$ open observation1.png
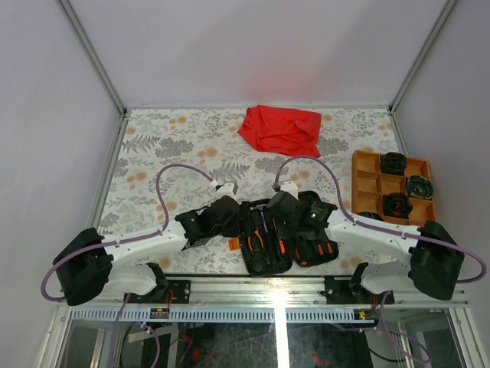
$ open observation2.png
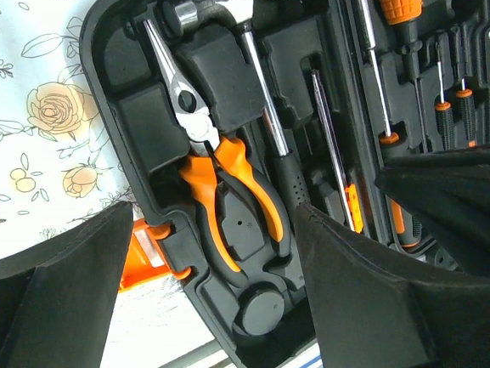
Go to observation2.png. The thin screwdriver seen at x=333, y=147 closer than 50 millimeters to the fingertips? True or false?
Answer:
False
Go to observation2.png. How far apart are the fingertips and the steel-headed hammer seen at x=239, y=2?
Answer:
About 107 millimeters
